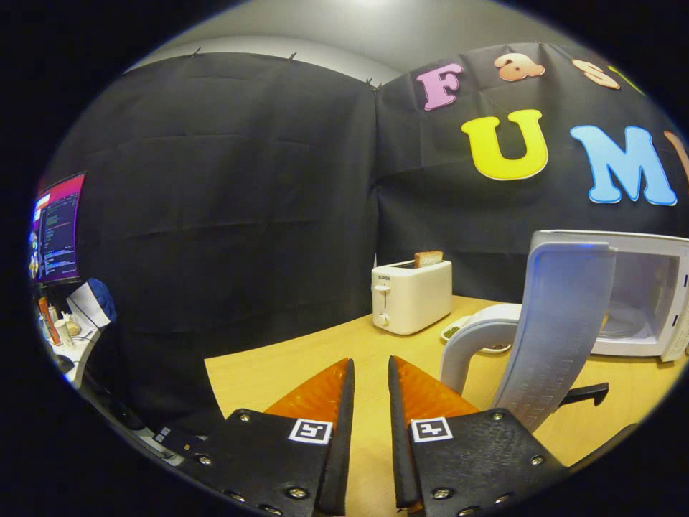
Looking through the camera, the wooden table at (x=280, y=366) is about 39.8 cm away.
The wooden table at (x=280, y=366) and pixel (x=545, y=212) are 80.2 cm apart.
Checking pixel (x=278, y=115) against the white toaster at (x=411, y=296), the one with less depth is the white toaster at (x=411, y=296).
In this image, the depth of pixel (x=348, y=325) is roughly 60.0 cm.
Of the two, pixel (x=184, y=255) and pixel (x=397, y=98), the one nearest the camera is pixel (x=184, y=255).
